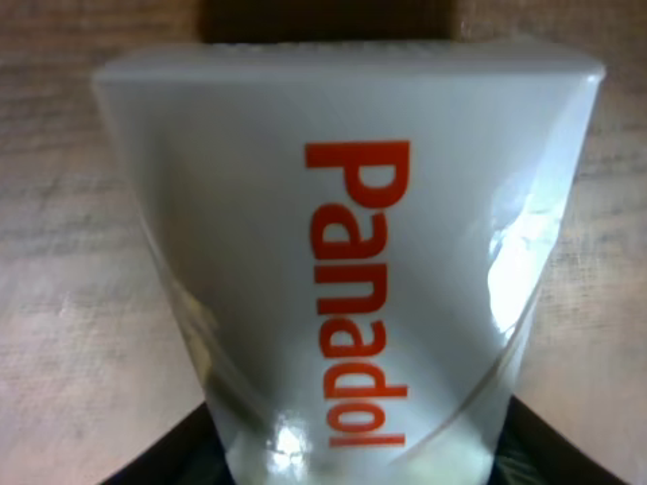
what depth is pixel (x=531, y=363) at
11 centimetres
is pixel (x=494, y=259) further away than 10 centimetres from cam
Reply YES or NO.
NO
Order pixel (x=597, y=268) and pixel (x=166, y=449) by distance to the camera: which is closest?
pixel (x=166, y=449)
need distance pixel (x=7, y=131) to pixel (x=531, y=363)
12 centimetres
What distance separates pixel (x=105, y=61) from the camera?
7 centimetres
